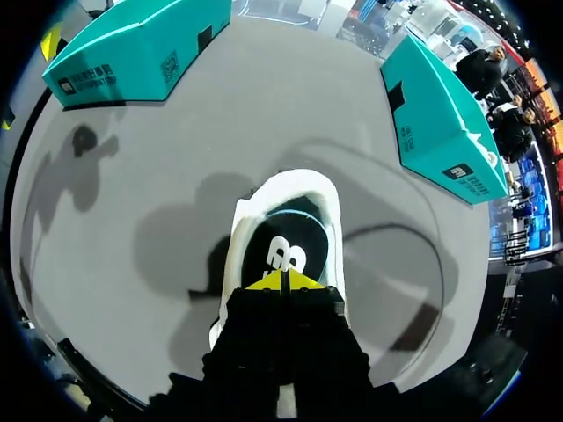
The estimated distance from the spot at column 358, row 296 to the insole at column 280, row 251 is 6.3 inches.
The depth of the spot at column 157, row 236 is 6.8 inches.
Measured from the camera, the closer of the insole at column 280, row 251 and the spot at column 354, row 329 is the insole at column 280, row 251.
When the spot at column 358, row 296 and the spot at column 339, row 268 are compared by distance to the camera, the closer is the spot at column 339, row 268.
The actual distance between the spot at column 157, row 236 and the spot at column 179, row 220 is close to 1.4 inches.
From the viewpoint of this photo, the spot at column 307, row 327 is 2.5 inches away.
The 3D distance between the spot at column 307, row 327 and the spot at column 181, row 107 comes to 11.2 inches.
Taking depth into account, the spot at column 354, row 329 and the spot at column 339, row 268 are 6.3 inches apart.
